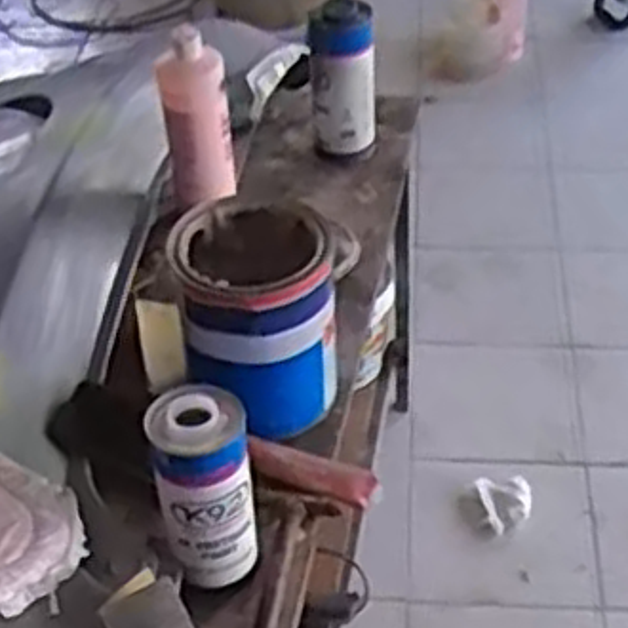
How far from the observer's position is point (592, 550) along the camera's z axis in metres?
1.80

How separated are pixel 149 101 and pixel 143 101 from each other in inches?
0.59

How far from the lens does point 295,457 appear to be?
45.42 inches

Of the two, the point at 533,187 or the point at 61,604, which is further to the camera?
the point at 533,187

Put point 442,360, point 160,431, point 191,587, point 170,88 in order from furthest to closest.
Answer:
1. point 442,360
2. point 170,88
3. point 191,587
4. point 160,431

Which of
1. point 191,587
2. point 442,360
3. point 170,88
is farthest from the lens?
point 442,360

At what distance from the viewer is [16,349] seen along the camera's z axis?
1.15m

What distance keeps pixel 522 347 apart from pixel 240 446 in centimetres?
127.9

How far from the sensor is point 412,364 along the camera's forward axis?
204.4 centimetres

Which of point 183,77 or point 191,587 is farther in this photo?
point 183,77

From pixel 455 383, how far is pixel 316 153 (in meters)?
0.66

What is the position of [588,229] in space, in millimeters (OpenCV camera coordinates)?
(560, -170, 2404)

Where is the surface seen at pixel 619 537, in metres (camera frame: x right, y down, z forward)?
(0.480, 0.352, 1.813)

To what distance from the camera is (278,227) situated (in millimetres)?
1203

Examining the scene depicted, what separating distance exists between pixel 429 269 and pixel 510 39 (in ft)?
2.62

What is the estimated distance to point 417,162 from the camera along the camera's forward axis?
2.58m

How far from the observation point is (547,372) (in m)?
2.12

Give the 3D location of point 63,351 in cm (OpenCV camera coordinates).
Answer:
(-25.7, 3.8, 119.0)

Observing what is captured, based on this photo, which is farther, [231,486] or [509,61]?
[509,61]

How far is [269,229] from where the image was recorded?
120.5 centimetres

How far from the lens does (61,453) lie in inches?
43.84

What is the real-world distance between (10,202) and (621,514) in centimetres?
106.3

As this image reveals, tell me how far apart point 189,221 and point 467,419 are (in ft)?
3.17
